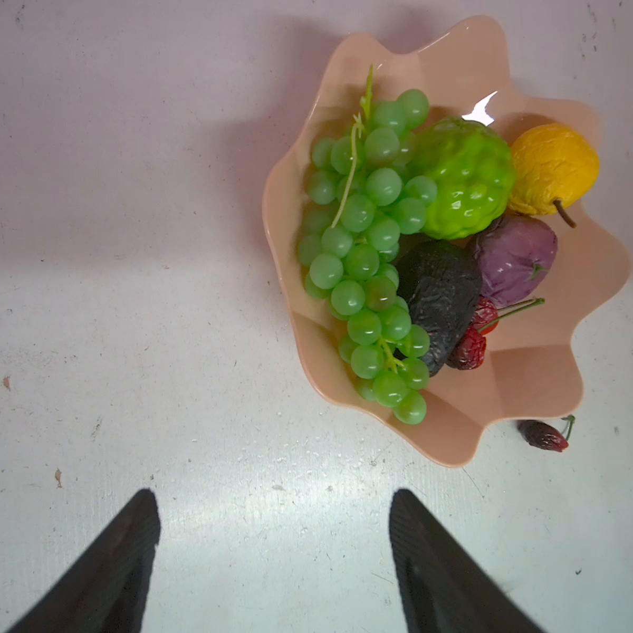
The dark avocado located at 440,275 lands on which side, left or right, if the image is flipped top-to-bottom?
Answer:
right
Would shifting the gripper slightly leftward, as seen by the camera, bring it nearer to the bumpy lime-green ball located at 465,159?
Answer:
no
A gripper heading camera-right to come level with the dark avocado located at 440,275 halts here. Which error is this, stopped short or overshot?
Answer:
stopped short
